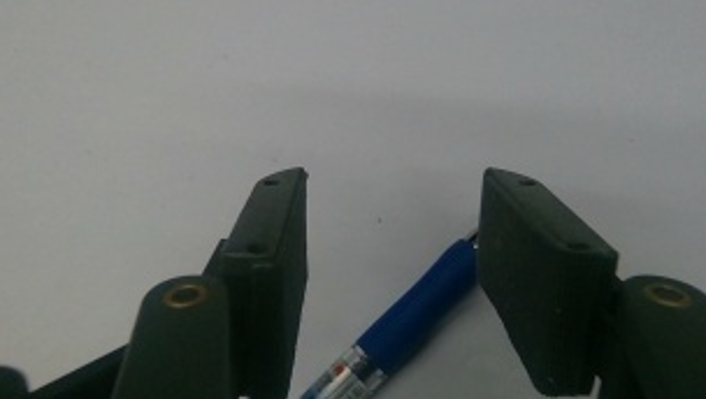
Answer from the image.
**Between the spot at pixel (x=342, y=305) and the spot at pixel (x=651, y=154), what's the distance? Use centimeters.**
Roughly 9.6 cm in a straight line.

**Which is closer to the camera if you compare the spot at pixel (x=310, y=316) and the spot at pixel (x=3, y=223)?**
The spot at pixel (x=310, y=316) is closer.

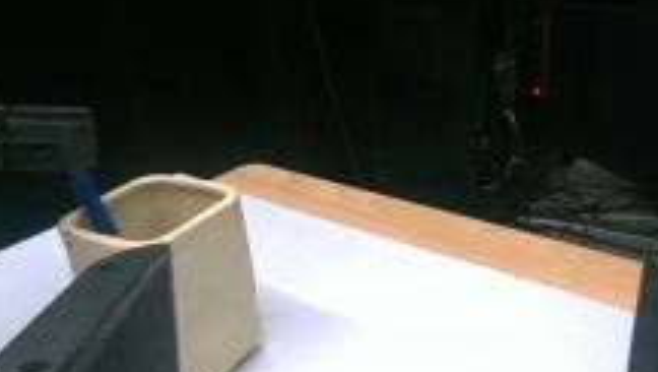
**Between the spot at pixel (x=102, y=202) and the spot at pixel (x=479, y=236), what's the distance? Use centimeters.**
Roughly 33.1 cm in a straight line.

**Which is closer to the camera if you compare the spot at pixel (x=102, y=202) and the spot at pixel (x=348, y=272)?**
The spot at pixel (x=102, y=202) is closer.

